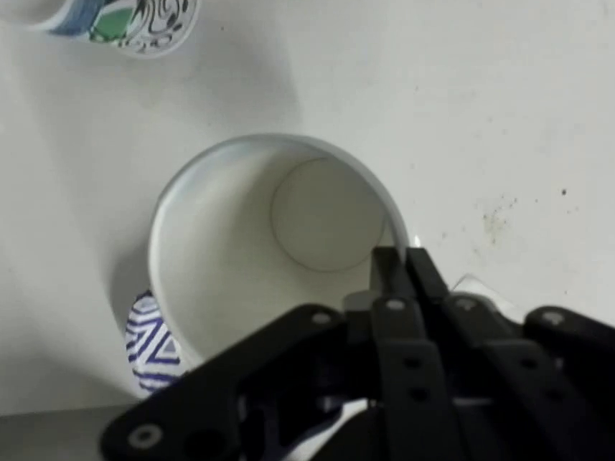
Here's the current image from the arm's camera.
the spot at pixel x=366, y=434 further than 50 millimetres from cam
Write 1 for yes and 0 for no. 1
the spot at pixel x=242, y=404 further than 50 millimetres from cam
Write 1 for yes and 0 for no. 1
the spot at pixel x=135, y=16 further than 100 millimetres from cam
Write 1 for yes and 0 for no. 1
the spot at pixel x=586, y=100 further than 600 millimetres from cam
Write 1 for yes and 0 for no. 0
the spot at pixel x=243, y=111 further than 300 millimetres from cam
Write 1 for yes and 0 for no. 1
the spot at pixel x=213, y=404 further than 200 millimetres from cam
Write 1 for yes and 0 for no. 0
